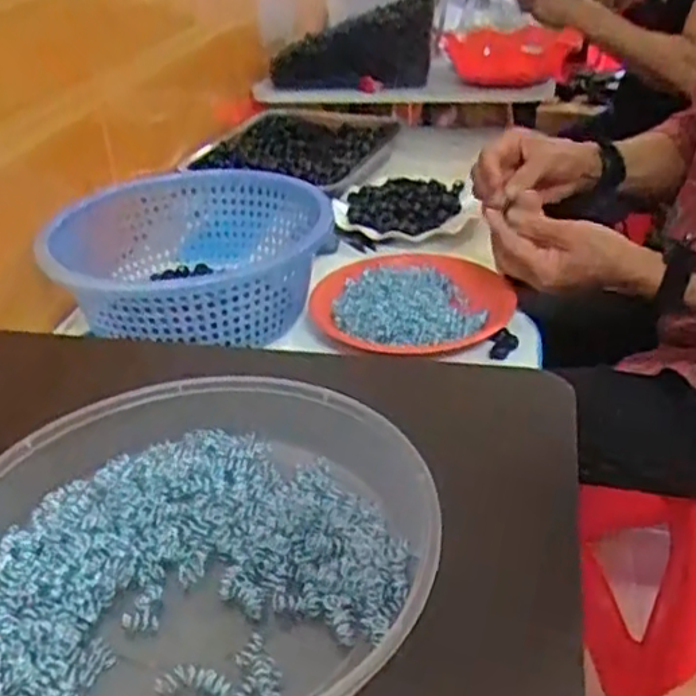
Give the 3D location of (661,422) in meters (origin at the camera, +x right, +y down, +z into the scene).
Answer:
(0.316, 0.075, 0.807)

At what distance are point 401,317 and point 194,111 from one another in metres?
0.989

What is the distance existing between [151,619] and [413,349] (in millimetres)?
398

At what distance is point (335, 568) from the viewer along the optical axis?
375 millimetres

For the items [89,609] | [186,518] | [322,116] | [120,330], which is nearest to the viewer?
[89,609]

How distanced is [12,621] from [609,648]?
81.5 centimetres

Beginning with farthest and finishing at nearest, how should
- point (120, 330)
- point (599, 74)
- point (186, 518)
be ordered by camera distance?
point (599, 74), point (120, 330), point (186, 518)

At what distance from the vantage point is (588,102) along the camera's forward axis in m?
2.051

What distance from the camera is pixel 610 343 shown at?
3.031 feet

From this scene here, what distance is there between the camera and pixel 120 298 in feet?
2.248

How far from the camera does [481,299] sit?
0.840 meters

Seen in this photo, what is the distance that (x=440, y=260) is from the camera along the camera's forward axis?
2.824 feet

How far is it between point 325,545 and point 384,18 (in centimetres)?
121.9

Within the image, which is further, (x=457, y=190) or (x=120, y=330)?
(x=457, y=190)

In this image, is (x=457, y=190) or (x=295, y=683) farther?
(x=457, y=190)

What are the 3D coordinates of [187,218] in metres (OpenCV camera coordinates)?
(-0.186, -0.150, 0.930)

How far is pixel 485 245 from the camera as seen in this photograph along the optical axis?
876 millimetres

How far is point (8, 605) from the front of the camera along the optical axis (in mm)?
369

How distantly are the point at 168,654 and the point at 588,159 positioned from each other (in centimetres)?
66.3

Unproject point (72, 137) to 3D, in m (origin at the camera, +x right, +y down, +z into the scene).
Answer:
(-0.321, -0.244, 0.930)

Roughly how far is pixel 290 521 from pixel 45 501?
0.137 m

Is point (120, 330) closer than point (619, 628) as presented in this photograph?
Yes

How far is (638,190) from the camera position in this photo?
2.937 feet
